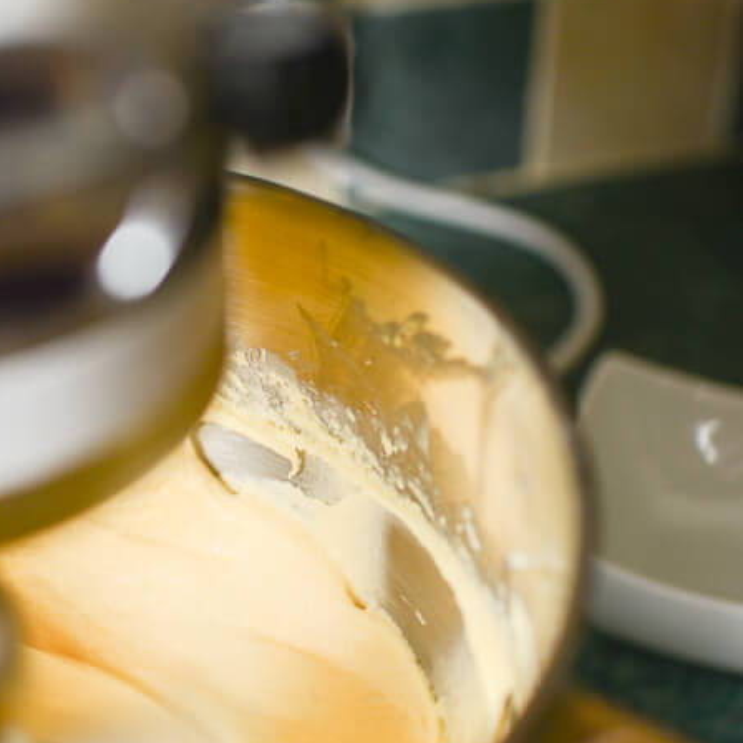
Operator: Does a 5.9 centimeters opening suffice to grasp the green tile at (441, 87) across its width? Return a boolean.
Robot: False
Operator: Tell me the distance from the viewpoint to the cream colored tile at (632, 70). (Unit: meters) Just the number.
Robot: 1.050
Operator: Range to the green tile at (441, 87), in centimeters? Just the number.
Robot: 102.0
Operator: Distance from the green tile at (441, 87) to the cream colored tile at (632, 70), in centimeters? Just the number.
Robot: 9.9
